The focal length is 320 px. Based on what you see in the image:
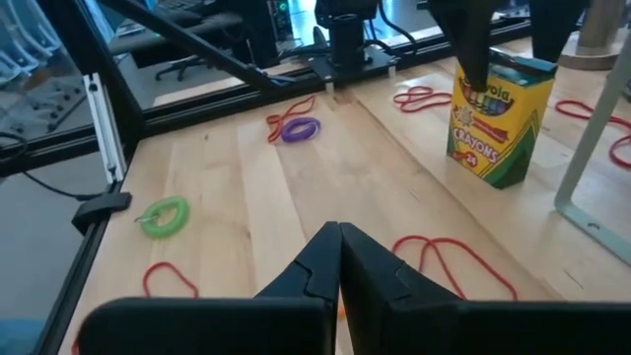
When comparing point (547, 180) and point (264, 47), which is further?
point (264, 47)

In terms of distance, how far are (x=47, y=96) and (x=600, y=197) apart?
14.842 ft

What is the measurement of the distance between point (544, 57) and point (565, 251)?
14.7 cm

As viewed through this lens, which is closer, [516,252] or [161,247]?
[516,252]

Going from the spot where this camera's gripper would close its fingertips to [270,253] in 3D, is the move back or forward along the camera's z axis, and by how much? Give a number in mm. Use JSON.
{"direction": "forward", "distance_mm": 159}

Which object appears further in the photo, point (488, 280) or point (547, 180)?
point (547, 180)

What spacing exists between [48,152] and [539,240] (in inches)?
24.53

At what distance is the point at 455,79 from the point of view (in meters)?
0.28

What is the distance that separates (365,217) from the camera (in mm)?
283

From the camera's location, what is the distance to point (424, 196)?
0.955ft

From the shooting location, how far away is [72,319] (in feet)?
0.81

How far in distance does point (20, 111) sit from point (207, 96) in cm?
379.2

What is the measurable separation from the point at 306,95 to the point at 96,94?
29.5 centimetres

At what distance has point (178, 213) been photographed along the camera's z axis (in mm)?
321

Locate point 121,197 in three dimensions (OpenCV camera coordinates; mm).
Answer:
(-217, 21, 360)

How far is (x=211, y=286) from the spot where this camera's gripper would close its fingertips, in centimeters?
18.1

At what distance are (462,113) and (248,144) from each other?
25.7 centimetres

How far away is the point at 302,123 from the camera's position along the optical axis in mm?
438

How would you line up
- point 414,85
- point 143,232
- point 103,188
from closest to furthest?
point 143,232 → point 103,188 → point 414,85

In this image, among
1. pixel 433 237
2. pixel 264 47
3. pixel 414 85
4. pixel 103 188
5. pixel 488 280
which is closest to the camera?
pixel 488 280

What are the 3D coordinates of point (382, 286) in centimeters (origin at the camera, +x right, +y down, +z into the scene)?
(1.4, 2.1, 6.3)

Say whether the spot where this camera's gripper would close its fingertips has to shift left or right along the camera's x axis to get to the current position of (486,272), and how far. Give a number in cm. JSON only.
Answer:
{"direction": "right", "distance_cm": 11.1}

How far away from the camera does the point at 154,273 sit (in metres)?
0.27

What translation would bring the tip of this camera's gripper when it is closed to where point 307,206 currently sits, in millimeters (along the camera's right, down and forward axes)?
(-16, 8, 198)

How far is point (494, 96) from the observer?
25.0 cm

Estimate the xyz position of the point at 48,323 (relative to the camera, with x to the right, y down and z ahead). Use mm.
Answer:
(-208, 114, 249)

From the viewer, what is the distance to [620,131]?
31.8cm
